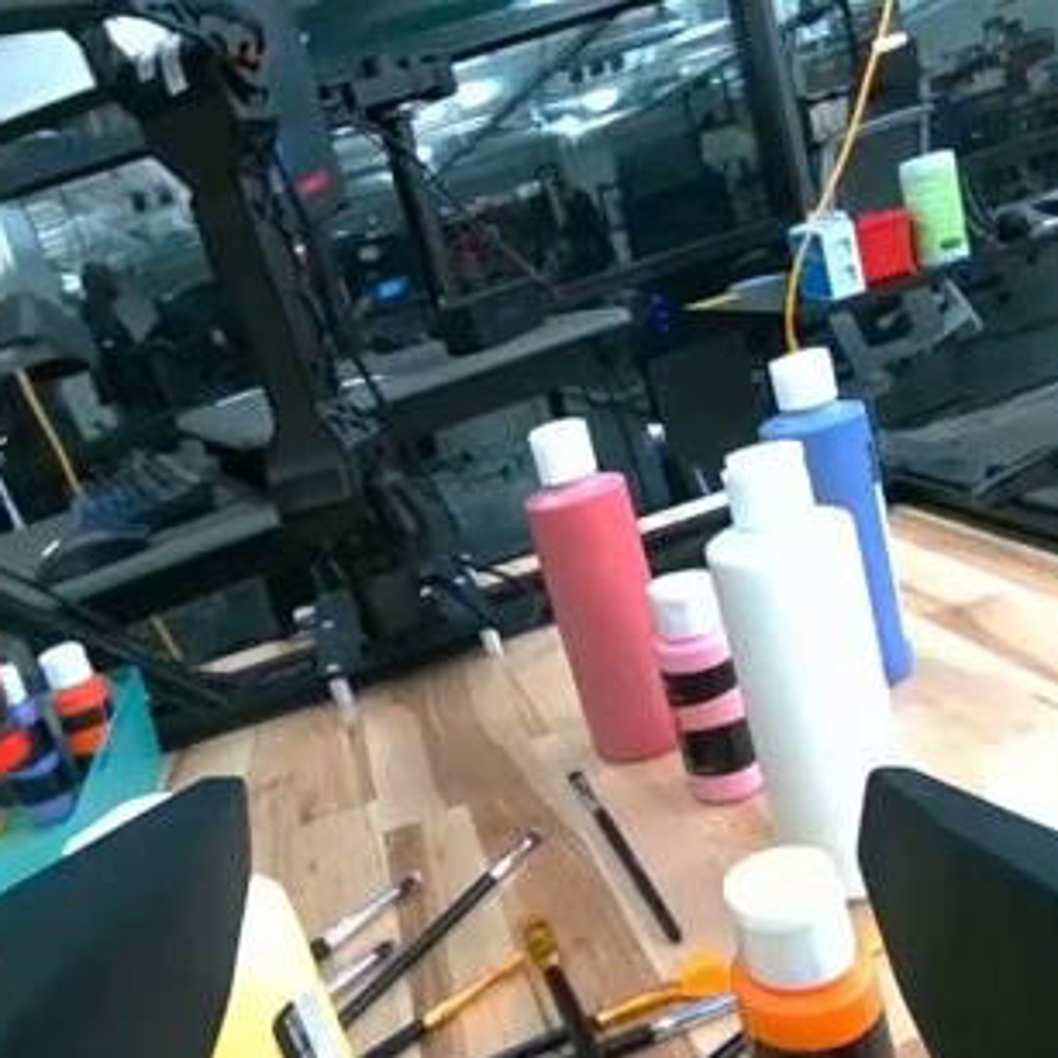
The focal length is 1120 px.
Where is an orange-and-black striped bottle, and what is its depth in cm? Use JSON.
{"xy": [804, 970], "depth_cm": 24.7}
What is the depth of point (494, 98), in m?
3.237
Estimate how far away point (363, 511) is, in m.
0.731
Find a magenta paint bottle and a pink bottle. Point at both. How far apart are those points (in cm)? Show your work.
Magenta paint bottle: pixel (690, 694), depth ≈ 47.3 cm
Pink bottle: pixel (591, 549), depth ≈ 51.7 cm
Gap in the image plane ≈ 7.4 cm
Depth gap = 51.7 - 47.3 = 4.4 cm
Straight-line distance = √(gap in the image plane² + depth gap²) = √(7.4² + 4.4²) = 8.6 cm
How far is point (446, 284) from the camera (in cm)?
134.3
